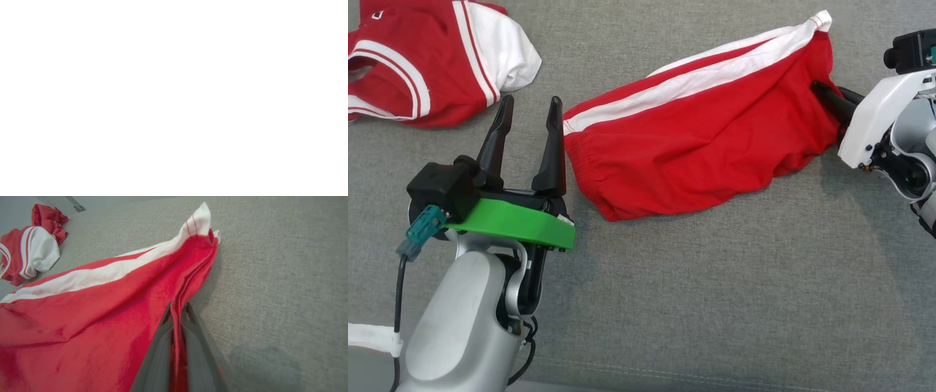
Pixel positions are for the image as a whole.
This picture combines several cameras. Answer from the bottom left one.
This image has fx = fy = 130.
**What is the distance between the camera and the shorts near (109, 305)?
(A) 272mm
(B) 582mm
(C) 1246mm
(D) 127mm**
D

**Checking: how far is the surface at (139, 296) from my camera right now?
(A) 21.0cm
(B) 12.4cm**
B

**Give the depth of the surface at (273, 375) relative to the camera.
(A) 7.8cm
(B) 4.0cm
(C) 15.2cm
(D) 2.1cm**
A

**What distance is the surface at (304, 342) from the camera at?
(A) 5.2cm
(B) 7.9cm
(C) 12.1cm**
B

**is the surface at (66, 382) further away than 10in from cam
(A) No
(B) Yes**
A

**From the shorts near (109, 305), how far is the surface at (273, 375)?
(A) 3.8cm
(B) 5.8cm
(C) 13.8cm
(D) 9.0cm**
C

